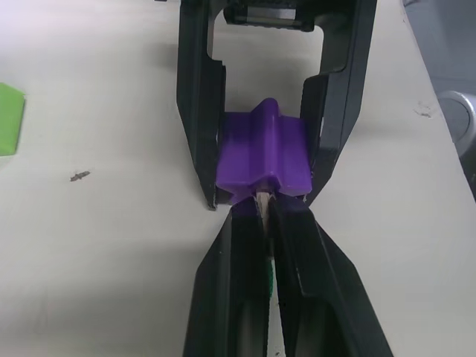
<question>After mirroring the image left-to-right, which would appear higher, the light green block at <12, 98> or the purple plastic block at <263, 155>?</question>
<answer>The light green block.</answer>
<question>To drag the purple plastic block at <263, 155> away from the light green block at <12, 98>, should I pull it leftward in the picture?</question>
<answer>No.</answer>
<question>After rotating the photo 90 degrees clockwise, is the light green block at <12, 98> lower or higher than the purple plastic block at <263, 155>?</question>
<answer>Higher.</answer>
